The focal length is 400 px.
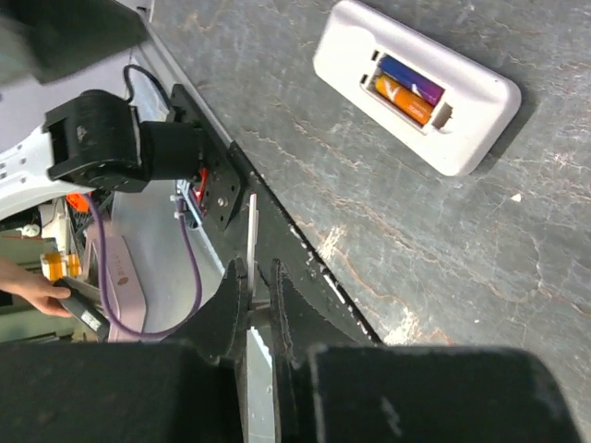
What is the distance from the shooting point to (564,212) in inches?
7.01

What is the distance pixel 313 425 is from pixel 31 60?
15.0cm

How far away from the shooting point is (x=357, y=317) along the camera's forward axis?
0.920 feet

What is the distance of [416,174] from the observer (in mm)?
234

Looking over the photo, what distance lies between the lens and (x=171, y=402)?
31 millimetres

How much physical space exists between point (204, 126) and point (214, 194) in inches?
2.89

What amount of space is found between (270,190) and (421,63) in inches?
7.11

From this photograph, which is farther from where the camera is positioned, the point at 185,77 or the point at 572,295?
the point at 185,77

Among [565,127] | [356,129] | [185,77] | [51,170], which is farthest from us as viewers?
[185,77]

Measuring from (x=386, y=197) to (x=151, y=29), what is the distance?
47.0 cm

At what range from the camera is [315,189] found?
0.999 feet

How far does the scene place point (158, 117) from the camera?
1.799 feet

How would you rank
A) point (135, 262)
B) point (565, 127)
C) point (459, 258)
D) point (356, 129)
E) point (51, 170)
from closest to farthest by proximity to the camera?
point (565, 127), point (459, 258), point (356, 129), point (51, 170), point (135, 262)

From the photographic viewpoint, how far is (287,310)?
94 millimetres

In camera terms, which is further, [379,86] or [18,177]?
[18,177]

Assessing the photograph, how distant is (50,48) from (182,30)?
1.238 feet

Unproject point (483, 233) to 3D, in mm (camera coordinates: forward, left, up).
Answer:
(207, -94, -6)

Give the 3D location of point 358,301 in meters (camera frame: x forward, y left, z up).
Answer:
(0.279, -0.043, -0.055)

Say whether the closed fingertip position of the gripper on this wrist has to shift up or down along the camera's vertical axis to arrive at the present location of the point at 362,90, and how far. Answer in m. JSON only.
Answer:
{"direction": "up", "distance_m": 0.092}

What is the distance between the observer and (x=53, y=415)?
0.029 meters

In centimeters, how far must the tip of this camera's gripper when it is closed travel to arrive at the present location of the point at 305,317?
6.1

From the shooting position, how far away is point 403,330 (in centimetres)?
25.1

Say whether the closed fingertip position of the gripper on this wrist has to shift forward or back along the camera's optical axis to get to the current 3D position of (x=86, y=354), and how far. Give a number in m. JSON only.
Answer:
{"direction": "back", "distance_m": 0.117}

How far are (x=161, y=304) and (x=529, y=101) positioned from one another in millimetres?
562

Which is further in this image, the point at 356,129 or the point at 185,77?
the point at 185,77

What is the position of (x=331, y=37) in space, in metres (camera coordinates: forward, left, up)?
(0.249, -0.022, 0.114)

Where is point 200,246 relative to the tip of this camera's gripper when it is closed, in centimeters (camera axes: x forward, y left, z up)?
(31.9, 10.0, -1.3)
